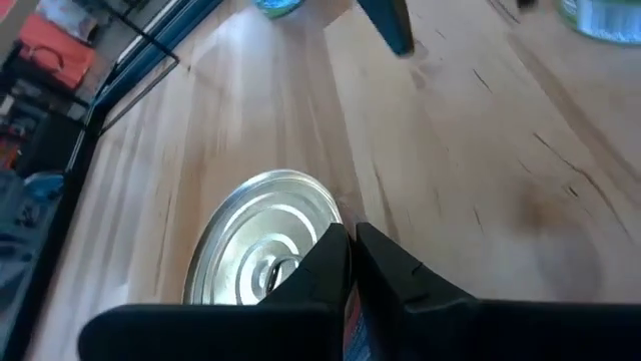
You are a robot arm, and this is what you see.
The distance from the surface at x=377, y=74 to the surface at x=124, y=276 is 0.267 m.
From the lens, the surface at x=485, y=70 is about 0.149 m away.
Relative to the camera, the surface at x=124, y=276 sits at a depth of 0.281 m.
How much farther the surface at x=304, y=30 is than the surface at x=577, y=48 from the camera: 0.129 m.
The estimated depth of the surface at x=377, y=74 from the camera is 0.191 m.
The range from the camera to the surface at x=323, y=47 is 0.233 m.
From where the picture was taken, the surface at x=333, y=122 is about 0.198 m away.
